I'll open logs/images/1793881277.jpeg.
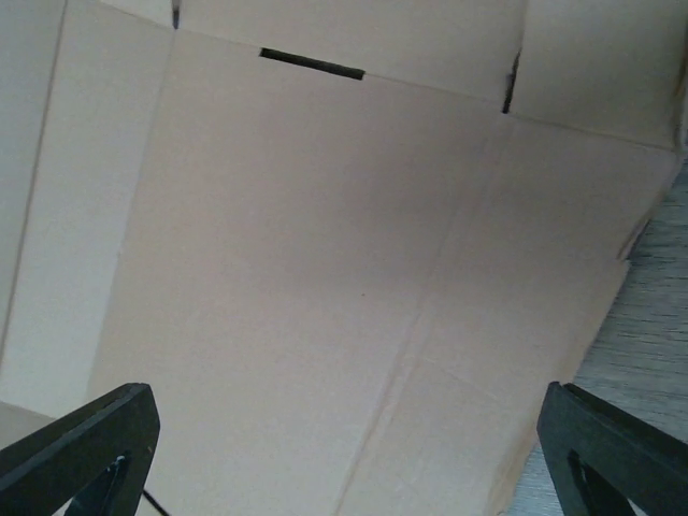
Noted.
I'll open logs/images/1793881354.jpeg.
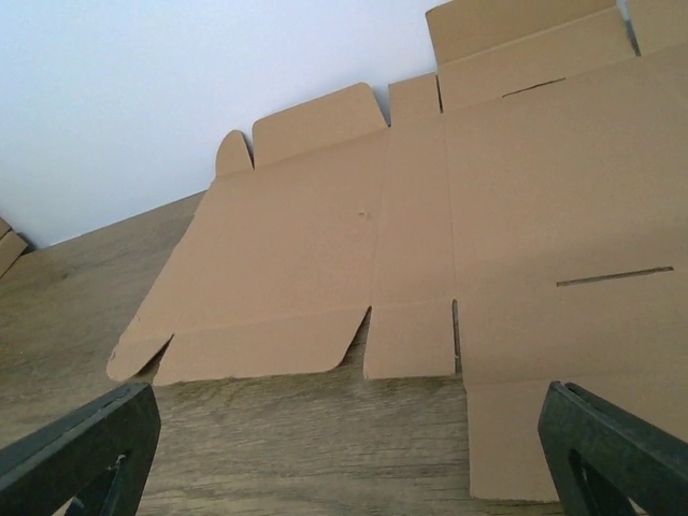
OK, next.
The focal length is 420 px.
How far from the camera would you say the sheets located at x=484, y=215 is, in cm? 32.0
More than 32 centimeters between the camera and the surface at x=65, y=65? Yes.
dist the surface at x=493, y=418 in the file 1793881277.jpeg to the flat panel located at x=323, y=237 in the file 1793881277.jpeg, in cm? 10.4
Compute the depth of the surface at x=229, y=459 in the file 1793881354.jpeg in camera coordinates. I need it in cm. 25.8
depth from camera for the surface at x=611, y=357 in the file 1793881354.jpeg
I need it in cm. 21.3
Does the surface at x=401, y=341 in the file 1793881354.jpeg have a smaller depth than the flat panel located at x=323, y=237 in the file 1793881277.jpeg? No.
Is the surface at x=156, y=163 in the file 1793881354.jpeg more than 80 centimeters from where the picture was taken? No.
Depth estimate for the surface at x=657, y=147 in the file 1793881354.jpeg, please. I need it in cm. 30.1
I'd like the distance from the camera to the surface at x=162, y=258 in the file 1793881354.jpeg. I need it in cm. 46.6
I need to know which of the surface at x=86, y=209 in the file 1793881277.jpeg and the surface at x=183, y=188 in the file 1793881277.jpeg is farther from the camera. surface at x=86, y=209 in the file 1793881277.jpeg
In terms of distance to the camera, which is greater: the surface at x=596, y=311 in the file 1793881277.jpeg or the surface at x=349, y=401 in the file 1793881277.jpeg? surface at x=349, y=401 in the file 1793881277.jpeg
